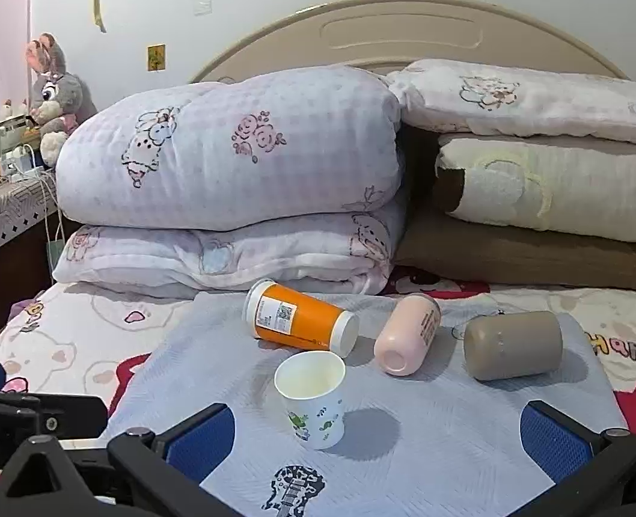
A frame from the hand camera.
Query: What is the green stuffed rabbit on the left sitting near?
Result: The stuffed rabbit is grey, not green, and it sits near the bed by the side table.
Query: Could you estimate how much farther the surface at [205, 356] is from the camera than the surface at [559, 349] in cm?
Result: 14.5 cm
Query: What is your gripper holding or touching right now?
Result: My gripper is open and isn't holding anything.
Query: Checking: how far is the surface at [232, 320] from my camera right now in cm?
Result: 65.7 cm
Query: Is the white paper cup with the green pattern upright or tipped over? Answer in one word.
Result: Upright
Query: does the camera sit more than 71 cm from the headboard at [413, 27]
Result: yes
